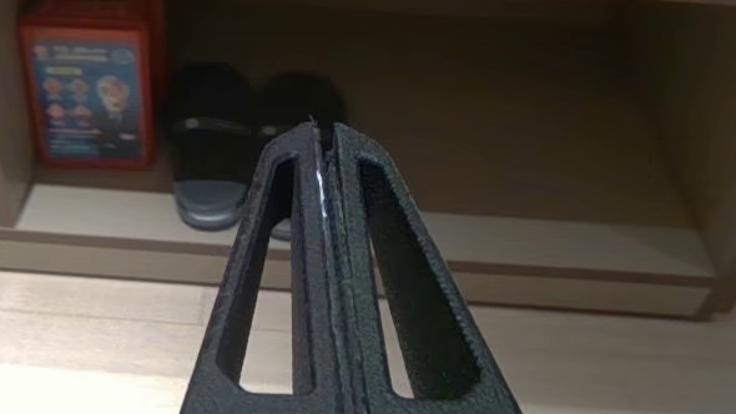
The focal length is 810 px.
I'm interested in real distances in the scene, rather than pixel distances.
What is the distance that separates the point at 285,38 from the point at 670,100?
514 mm

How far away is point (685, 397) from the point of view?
92.7 centimetres

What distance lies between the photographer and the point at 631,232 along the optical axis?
0.984 metres

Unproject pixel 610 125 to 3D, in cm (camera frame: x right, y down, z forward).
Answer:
(31.2, -10.9, 111.2)

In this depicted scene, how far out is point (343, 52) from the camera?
1.147 m

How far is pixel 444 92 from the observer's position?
43.89 inches

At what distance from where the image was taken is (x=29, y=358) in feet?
2.708

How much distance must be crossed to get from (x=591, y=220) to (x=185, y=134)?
0.486 meters

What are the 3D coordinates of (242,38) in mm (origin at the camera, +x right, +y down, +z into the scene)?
(-180, -243, 1139)

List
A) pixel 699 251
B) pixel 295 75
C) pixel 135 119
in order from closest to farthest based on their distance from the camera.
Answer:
pixel 135 119 < pixel 699 251 < pixel 295 75

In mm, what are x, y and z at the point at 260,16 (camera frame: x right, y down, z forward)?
(-161, -283, 1183)

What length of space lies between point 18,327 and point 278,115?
0.396 m

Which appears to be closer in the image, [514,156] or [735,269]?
[735,269]

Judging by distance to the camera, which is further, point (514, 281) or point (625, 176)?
point (625, 176)

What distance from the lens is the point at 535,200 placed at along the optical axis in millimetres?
998

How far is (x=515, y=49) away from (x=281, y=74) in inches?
14.01

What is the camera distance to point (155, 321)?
0.883 m

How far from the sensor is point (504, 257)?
93.0 centimetres

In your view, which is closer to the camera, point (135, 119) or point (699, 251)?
point (135, 119)

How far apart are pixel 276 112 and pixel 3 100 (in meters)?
0.336

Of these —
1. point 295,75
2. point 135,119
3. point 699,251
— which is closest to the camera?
point 135,119

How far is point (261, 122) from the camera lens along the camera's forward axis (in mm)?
982

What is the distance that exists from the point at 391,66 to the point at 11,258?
56.7cm
